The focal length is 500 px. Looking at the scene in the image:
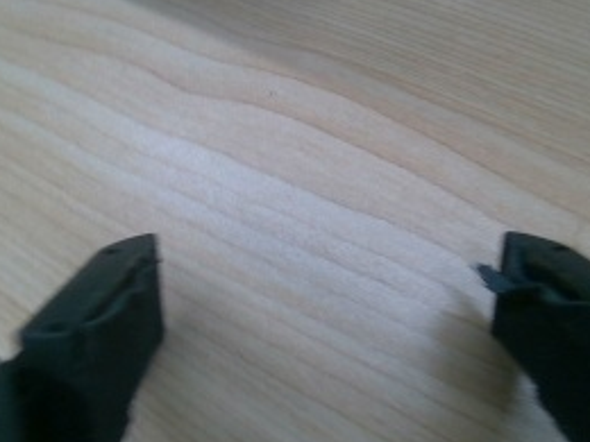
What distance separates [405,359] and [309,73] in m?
0.087

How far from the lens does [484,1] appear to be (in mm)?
165

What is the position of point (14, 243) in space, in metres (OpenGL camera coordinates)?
(-0.070, -0.006, -0.122)

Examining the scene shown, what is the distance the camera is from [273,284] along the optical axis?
0.117 meters

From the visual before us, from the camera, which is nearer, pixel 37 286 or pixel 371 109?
pixel 37 286

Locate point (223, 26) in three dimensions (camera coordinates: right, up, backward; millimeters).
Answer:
(-23, 62, -158)

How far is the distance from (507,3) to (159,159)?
12.4cm

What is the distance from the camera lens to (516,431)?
0.102 meters

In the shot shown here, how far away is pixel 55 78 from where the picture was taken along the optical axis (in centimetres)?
14.8

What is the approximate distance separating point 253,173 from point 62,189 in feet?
0.166

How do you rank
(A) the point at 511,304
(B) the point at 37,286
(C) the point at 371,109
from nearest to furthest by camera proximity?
(A) the point at 511,304
(B) the point at 37,286
(C) the point at 371,109

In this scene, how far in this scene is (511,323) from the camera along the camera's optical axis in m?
0.088

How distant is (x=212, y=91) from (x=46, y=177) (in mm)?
52

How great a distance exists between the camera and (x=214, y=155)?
0.134m

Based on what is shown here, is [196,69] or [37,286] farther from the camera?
[196,69]

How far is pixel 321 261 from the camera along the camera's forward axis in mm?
119

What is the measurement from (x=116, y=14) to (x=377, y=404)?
0.143 meters

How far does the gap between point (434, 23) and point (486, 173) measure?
5.8 cm

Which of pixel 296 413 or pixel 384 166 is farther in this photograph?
pixel 384 166

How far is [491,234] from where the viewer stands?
12.3cm

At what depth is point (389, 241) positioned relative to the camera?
12.2 centimetres

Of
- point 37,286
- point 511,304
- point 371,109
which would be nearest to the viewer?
point 511,304

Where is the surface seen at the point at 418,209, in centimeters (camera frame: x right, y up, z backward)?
(3.1, 0.3, -12.6)
